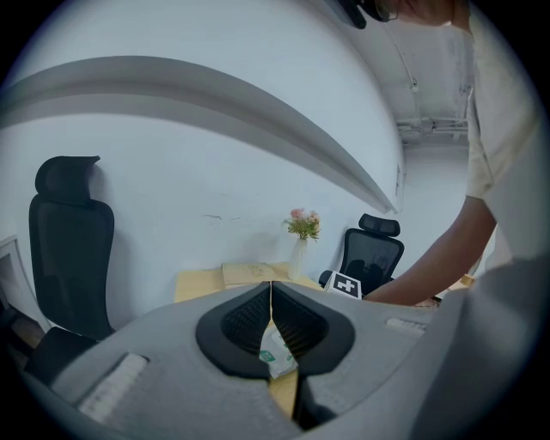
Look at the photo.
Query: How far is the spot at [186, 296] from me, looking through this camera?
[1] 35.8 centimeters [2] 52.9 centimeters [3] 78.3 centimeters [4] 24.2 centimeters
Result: 1
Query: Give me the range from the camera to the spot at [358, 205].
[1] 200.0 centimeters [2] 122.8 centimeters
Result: 2
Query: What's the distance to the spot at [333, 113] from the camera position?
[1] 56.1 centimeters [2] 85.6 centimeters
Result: 1
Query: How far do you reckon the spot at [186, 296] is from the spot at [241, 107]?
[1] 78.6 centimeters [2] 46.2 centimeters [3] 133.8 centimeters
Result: 1
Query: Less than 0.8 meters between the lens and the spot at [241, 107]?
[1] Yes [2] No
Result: 1
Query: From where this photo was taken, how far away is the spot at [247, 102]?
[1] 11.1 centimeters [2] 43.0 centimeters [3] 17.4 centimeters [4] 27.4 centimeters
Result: 2
